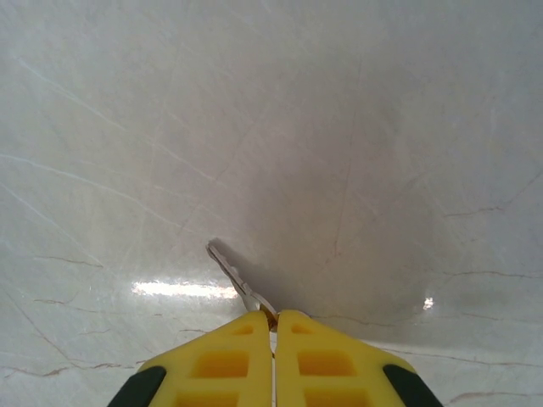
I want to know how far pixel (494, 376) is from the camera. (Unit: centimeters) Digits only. 9
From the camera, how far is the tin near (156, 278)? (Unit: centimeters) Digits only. not in this picture
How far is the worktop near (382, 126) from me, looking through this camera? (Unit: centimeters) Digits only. 8
